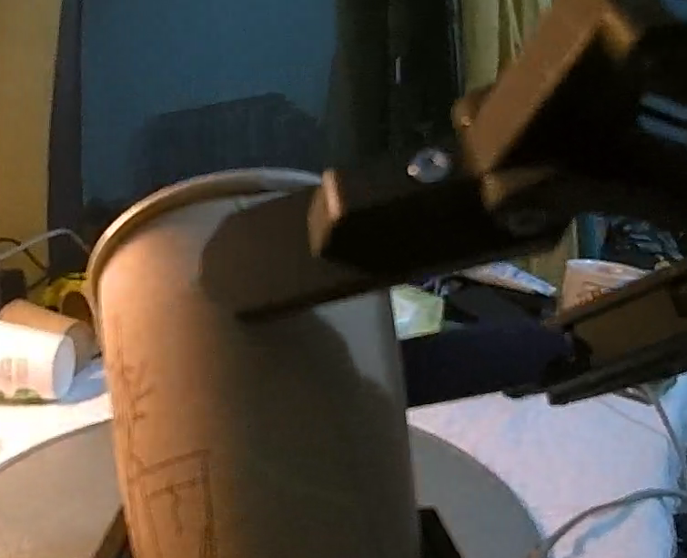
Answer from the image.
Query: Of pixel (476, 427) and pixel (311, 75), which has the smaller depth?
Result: Pixel (476, 427)
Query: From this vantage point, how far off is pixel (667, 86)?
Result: 5.2cm
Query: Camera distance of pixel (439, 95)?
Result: 124.5cm
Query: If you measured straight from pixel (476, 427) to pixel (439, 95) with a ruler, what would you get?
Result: 103.4cm
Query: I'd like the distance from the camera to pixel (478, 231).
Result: 7.3cm
